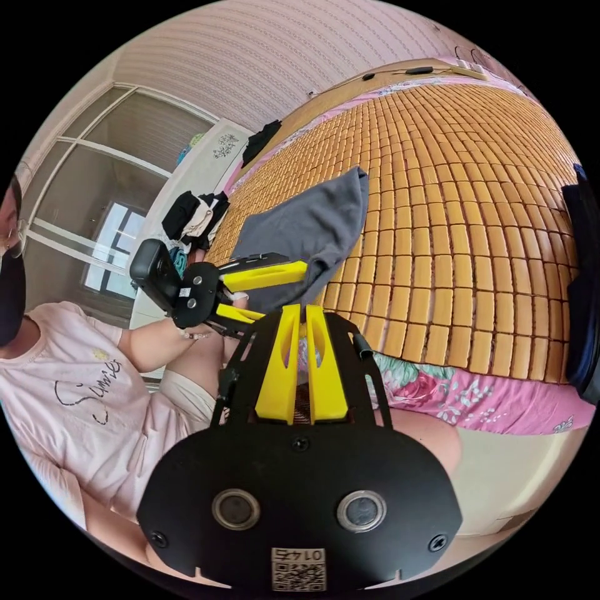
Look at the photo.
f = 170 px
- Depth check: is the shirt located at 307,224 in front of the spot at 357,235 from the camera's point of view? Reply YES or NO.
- NO
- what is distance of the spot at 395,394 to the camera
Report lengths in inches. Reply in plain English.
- In camera coordinates, the spot at 395,394 has a depth of 6.6 inches.
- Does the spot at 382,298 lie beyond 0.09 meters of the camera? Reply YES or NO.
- YES
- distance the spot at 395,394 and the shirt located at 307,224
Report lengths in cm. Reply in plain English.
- The distance of the spot at 395,394 from the shirt located at 307,224 is about 32.0 centimeters.
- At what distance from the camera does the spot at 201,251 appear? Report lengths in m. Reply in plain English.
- From where the picture was taken, the spot at 201,251 is about 0.957 meters away.
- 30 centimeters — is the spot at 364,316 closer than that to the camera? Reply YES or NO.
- YES
